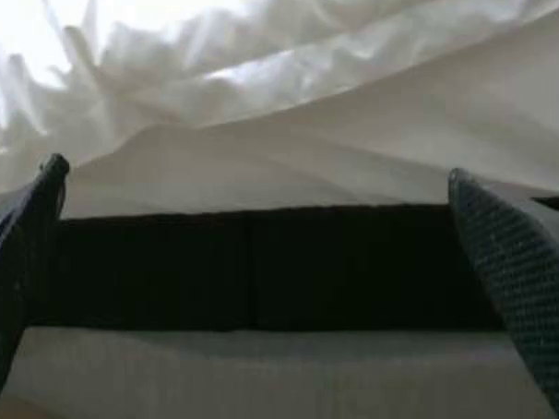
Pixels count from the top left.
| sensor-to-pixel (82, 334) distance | 0.587 m |
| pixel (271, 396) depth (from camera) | 0.550 m |
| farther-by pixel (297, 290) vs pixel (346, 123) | 0.088 m |
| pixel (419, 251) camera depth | 0.505 m |
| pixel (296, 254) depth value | 0.514 m |
